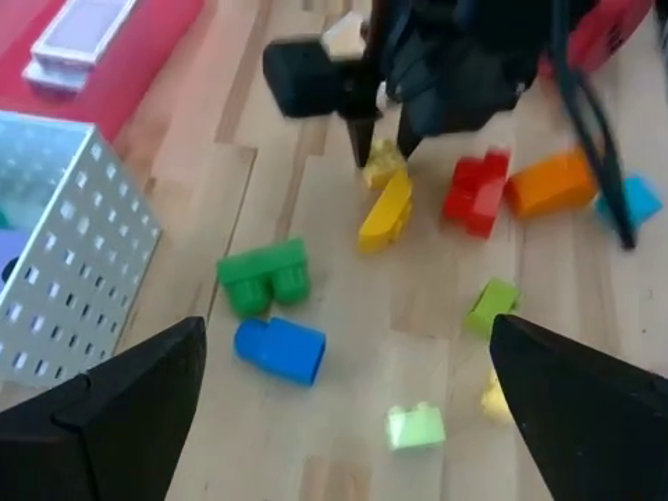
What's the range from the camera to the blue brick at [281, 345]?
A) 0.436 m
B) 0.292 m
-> B
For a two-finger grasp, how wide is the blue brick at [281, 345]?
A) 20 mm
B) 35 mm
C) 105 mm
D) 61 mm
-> B
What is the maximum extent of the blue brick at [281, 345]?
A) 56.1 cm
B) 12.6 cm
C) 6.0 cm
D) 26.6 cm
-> C
